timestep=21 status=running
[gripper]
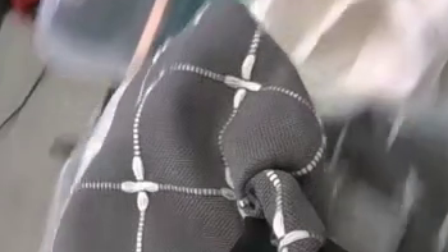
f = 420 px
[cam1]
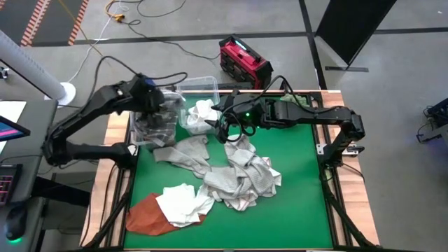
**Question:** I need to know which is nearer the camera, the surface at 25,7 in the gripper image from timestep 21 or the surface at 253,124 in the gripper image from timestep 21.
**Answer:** surface at 253,124 in the gripper image from timestep 21

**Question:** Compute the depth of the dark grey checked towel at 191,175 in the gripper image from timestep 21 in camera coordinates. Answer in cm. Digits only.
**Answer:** 11.5

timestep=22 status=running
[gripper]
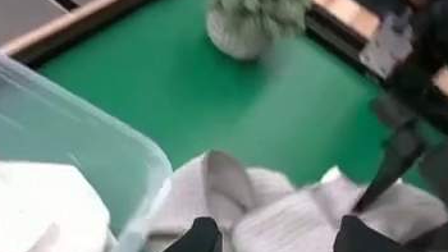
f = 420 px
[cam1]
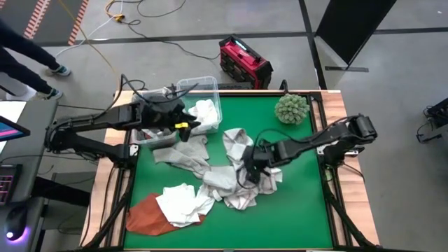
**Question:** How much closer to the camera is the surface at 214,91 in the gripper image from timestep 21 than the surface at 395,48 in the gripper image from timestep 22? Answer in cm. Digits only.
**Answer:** 55.4

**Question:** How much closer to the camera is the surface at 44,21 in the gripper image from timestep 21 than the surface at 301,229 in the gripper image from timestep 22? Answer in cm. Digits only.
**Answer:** 13.2

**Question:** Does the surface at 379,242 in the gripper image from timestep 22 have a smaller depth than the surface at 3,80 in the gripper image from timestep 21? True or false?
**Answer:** True.

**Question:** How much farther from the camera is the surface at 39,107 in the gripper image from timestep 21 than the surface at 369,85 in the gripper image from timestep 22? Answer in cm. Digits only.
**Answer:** 87.3

